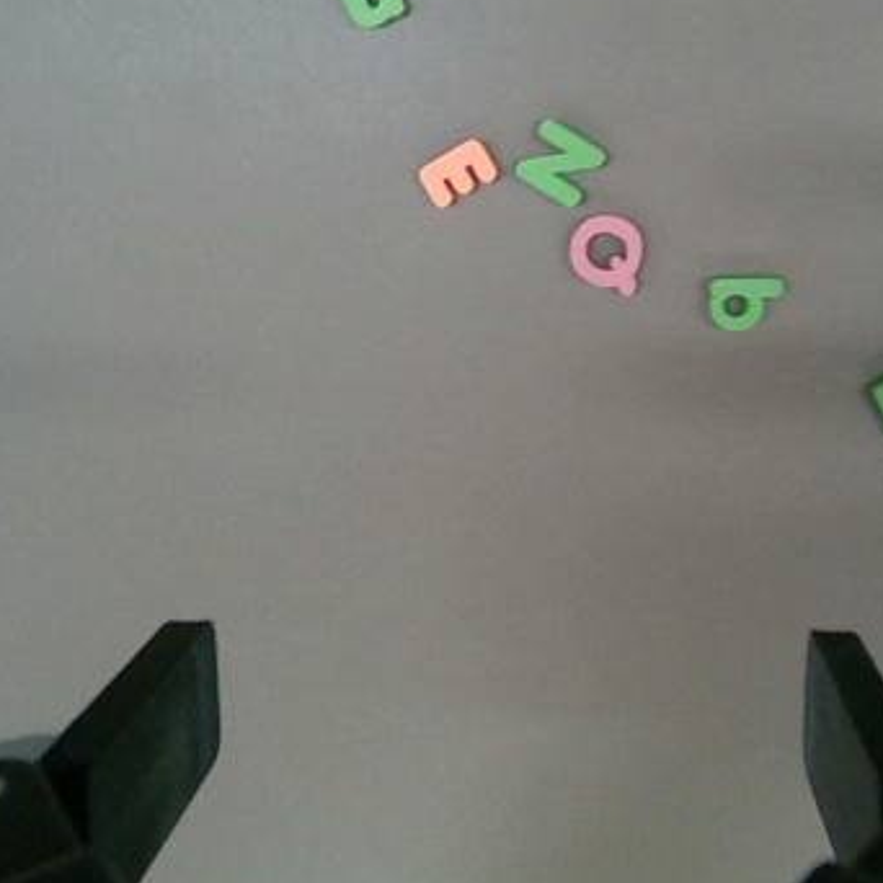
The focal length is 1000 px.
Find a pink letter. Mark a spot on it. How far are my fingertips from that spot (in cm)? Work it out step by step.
Where the fingertips would meet: pixel (513, 678), depth ~ 16.4 cm
Pink letter: pixel (615, 274), depth ~ 45.4 cm
Forward = object depth - fingertip depth = 45.4 - 16.4 = 29.0 cm
Right of the fingertips ~ 2.8 cm
Down from the fingertips ~ -7.4 cm
Straight-line distance = sqrt(forward**2 + right**2 + down**2) = sqrt(29.0**2 + 2.8**2 + (-7.4)**2) = 30.1 cm
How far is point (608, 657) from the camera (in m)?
0.505
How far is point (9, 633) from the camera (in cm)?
51.7
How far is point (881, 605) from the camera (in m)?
0.492
